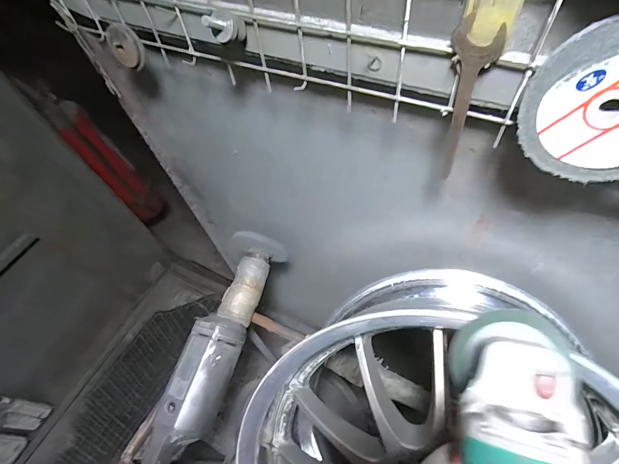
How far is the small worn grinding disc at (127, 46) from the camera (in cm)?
44.3
